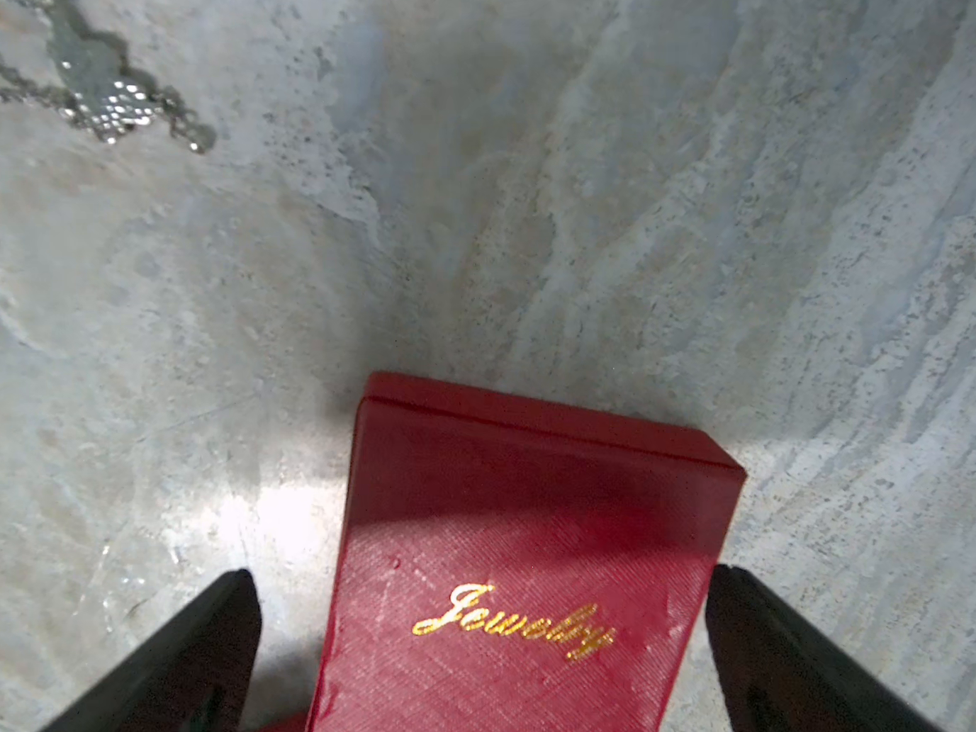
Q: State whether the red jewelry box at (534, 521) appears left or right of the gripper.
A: Right
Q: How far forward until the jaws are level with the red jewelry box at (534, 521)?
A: 0.4 inches
